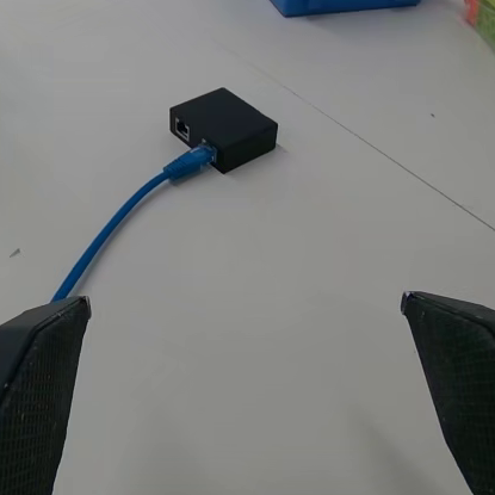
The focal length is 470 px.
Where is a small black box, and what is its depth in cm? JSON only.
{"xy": [218, 118], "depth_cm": 29.0}
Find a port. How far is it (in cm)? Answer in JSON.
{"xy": [184, 130], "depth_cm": 29.7}
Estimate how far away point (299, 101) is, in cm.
34.0
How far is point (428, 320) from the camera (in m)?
0.09
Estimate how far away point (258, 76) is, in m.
0.36
